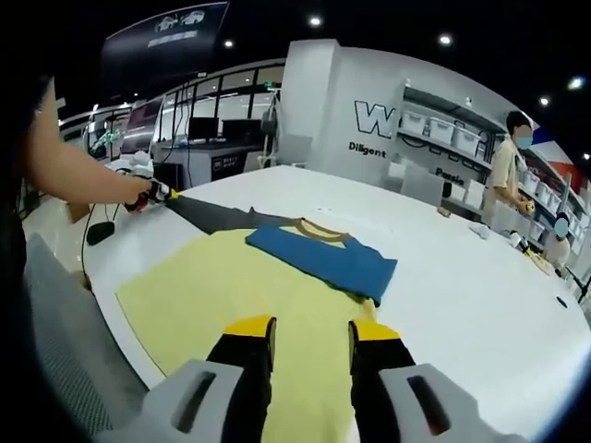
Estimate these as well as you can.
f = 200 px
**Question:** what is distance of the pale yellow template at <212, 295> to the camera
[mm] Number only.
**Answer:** 247

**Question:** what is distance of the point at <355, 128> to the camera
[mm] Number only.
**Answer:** 2359

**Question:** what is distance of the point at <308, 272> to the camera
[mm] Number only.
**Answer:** 323

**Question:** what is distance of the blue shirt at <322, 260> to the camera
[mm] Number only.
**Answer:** 358

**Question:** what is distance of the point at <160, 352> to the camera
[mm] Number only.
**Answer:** 147

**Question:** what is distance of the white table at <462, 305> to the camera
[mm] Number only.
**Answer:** 276

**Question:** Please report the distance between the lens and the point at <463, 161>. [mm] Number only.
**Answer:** 1917

